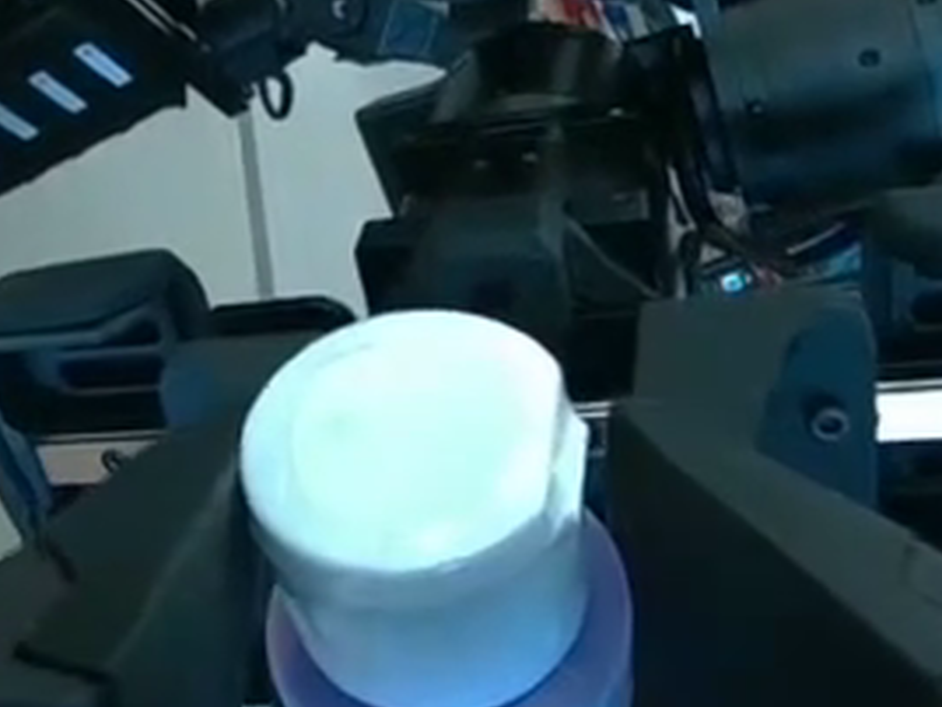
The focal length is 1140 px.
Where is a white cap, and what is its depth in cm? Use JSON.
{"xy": [414, 439], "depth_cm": 9.3}
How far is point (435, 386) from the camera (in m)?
0.096
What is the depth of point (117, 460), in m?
0.200
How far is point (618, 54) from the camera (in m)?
0.249
